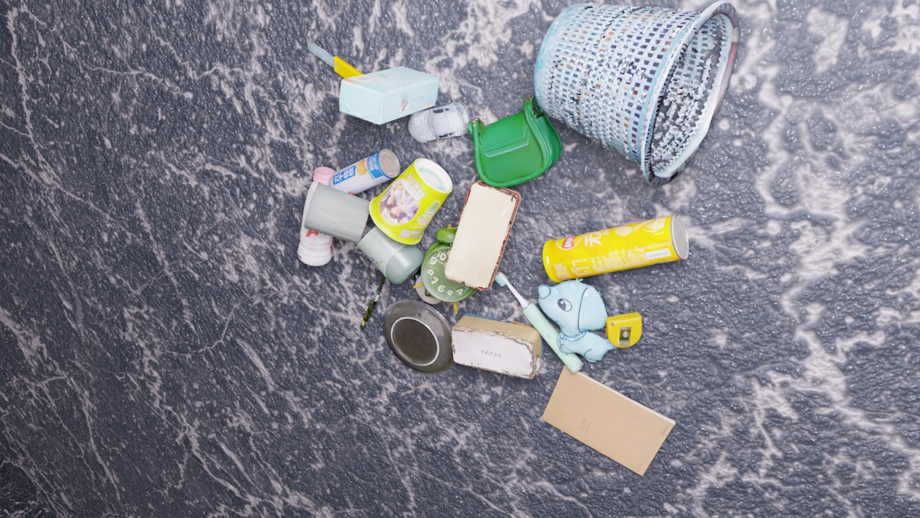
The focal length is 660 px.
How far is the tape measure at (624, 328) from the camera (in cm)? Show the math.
Endpoints: (605, 330), (642, 330)
True size ≈ 6.0 cm
Size in pixels = 642 - 605 = 37 px
Depth = focal length · true size / size in pixels = 660 · 6.0 / 37 = 107.0 cm
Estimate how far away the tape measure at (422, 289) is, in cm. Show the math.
Endpoints: (417, 277), (437, 304)
True size ≈ 6.4 cm
Size in pixels = √((437 - 417)² + (304 - 277)²) = 34 px
Depth = focal length · true size / size in pixels = 660 · 6.4 / 34 = 124.2 cm
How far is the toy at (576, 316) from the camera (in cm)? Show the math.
Endpoints: (560, 282), (599, 360)
True size ≈ 14.8 cm
Size in pixels = √((599 - 560)² + (360 - 282)²) = 87 px
Depth = focal length · true size / size in pixels = 660 · 14.8 / 87 = 112.3 cm
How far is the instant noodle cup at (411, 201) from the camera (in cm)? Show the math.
Endpoints: (433, 161), (386, 235)
True size ≈ 15.2 cm
Size in pixels = √((433 - 386)² + (235 - 161)²) = 88 px
Depth = focal length · true size / size in pixels = 660 · 15.2 / 88 = 114.0 cm
